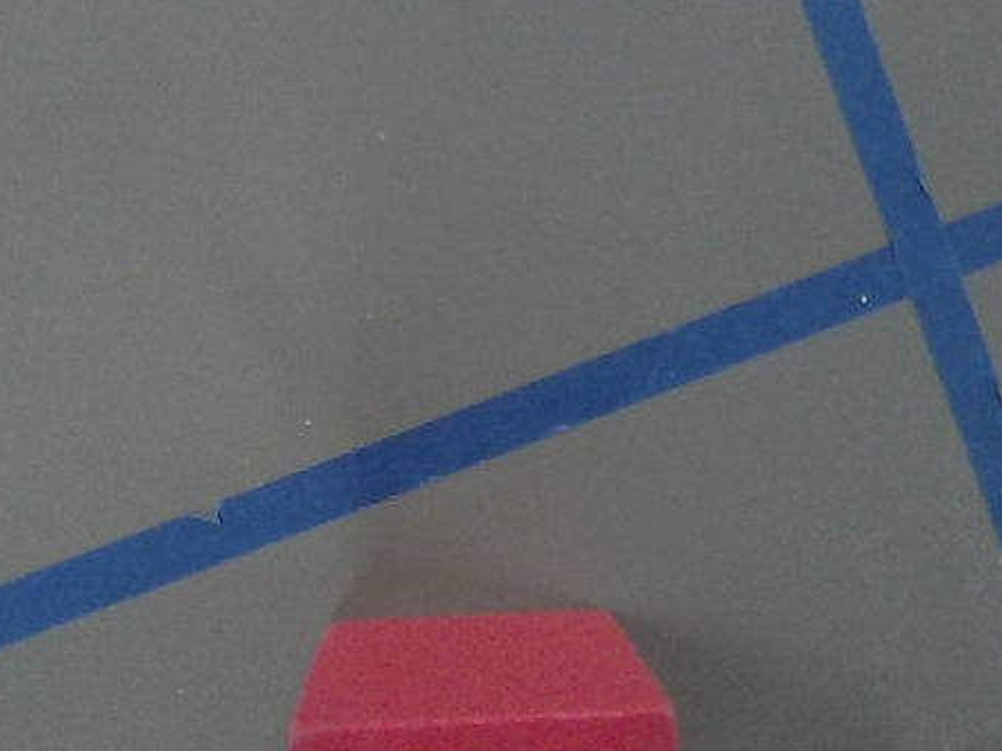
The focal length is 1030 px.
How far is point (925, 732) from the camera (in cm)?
18.5
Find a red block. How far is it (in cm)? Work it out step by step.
Position in the image: (456, 741)
Edge pixels: (292, 737), (674, 737)
Apparent size = 674 - 292 = 382 px
Physical size ~ 4.8 cm
Depth = focal length * physical size / apparent size = 1030 * 4.8 / 382 = 12.9 cm
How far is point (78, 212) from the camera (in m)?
0.177
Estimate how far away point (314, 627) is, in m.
0.179
